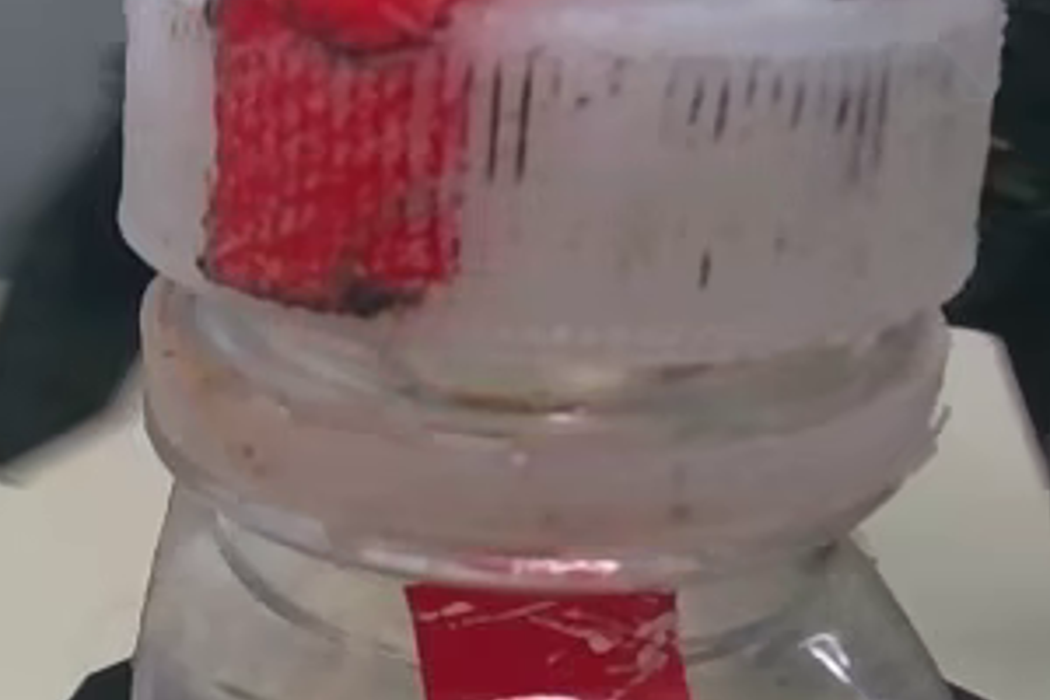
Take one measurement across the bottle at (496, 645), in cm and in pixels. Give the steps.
Physical size ≈ 3.9 cm
Endpoints: (141, 645), (918, 645)
Apparent size = 918 - 141 = 777 px
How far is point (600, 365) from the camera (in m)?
0.058
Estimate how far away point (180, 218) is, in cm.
6.2
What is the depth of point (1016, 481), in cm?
48.1
